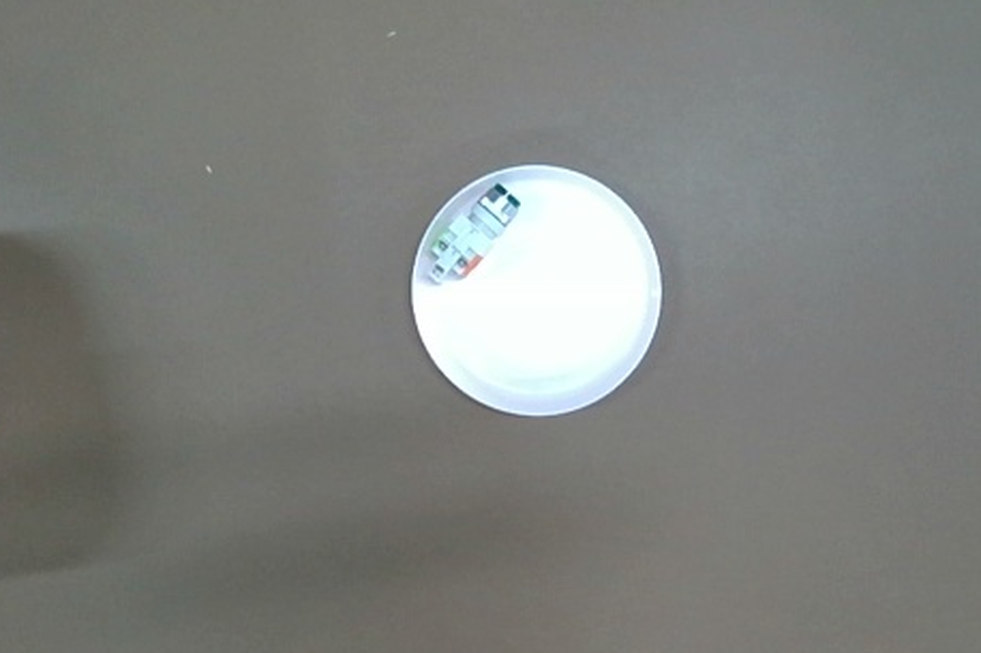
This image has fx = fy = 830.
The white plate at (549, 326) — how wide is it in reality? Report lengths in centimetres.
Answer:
18.4
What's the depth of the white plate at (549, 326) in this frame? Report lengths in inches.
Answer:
24.7
